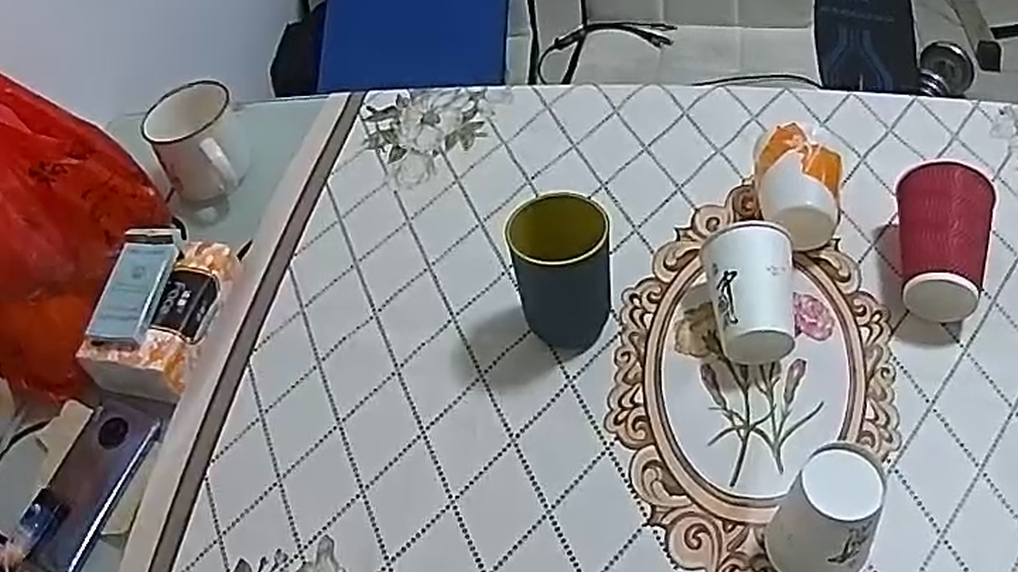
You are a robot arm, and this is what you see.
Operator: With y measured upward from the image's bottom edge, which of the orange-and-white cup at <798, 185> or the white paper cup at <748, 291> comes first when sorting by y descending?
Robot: The orange-and-white cup
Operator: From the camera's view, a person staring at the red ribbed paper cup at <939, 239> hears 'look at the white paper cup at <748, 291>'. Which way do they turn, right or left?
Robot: Left
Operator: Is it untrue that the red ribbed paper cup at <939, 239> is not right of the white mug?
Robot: Yes
